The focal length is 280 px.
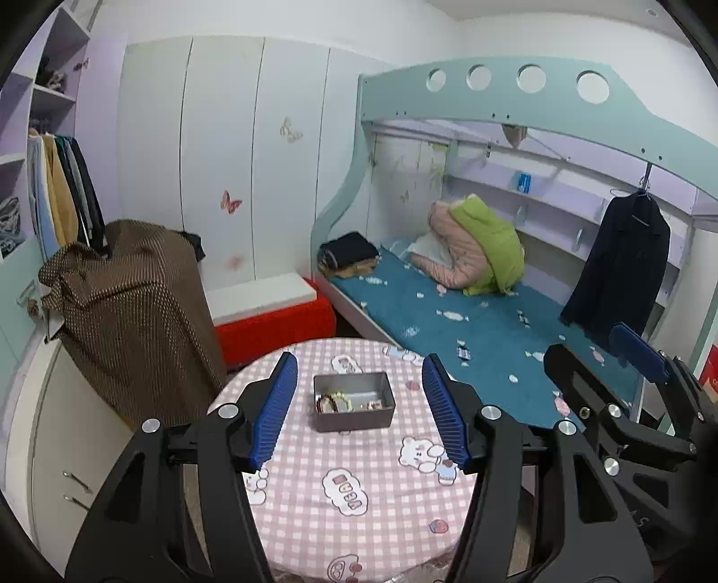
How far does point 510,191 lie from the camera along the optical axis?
1647 millimetres

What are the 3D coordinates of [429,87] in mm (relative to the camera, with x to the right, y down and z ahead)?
(322, -922, 991)

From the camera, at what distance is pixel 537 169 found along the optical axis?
145.2 cm

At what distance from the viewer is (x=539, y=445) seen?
0.213 feet

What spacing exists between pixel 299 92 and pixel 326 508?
67.50 inches

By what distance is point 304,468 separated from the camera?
0.395m

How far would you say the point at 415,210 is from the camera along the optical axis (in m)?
2.075

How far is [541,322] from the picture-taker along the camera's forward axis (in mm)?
1316

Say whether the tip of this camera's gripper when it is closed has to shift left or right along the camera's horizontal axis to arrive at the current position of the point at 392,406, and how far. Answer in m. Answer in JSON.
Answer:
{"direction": "right", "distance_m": 0.060}

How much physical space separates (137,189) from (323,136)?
42.80 inches

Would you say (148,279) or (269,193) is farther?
(269,193)

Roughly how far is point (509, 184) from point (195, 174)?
1.951 meters

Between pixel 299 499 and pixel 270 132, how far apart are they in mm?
1549

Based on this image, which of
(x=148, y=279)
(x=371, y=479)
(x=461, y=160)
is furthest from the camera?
(x=461, y=160)

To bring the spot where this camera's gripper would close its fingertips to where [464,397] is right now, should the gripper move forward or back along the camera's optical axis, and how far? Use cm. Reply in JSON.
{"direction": "back", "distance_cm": 4.2}

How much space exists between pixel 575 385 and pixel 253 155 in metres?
1.555

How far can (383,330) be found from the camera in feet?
4.109

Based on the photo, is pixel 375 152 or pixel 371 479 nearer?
pixel 371 479

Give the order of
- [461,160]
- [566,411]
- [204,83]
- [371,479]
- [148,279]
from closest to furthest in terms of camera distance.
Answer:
[371,479] < [148,279] < [566,411] < [204,83] < [461,160]

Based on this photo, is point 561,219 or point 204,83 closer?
point 204,83

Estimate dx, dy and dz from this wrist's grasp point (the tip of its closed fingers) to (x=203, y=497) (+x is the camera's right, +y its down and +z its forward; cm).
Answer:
(-3.8, 1.7, -8.6)

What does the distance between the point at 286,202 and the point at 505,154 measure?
5.105ft

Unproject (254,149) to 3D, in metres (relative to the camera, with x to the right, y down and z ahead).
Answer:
(-0.561, -0.742, 1.261)

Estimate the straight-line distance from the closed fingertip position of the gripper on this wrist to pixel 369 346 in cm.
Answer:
57.8

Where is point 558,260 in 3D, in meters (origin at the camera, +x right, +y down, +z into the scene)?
(1.320, -0.183, 1.483)

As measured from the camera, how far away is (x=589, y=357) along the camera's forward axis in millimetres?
1027

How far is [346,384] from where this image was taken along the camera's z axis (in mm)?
537
